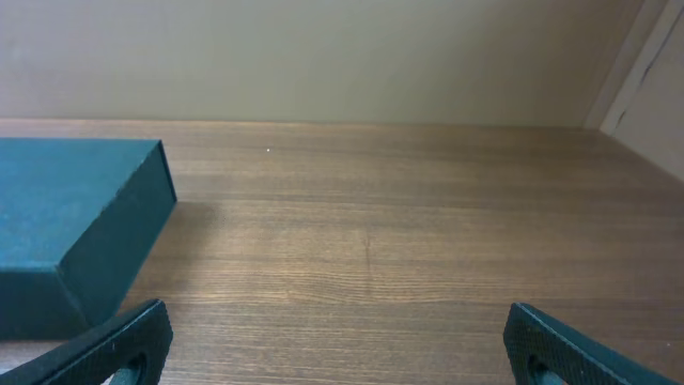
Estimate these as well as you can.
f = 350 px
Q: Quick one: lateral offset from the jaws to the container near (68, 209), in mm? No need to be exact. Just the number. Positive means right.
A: -210
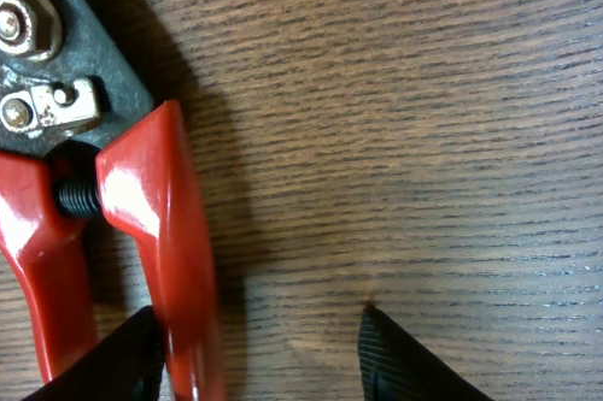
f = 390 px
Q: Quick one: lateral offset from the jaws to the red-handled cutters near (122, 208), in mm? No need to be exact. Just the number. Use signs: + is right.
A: -27
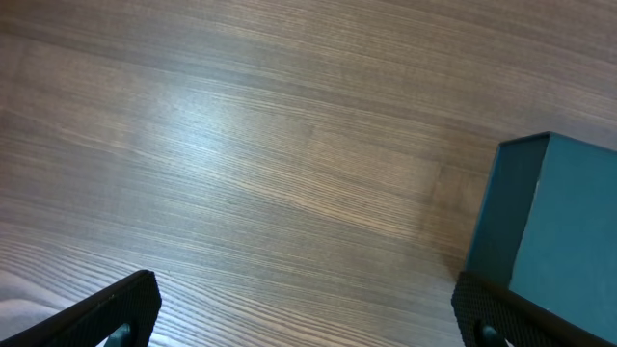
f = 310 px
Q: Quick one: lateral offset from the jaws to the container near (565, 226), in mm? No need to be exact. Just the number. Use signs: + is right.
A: 251
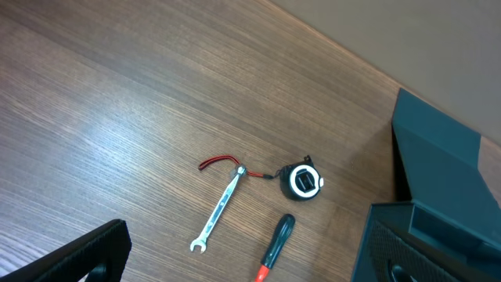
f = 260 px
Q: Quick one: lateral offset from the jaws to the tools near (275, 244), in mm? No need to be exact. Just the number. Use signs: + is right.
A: 33
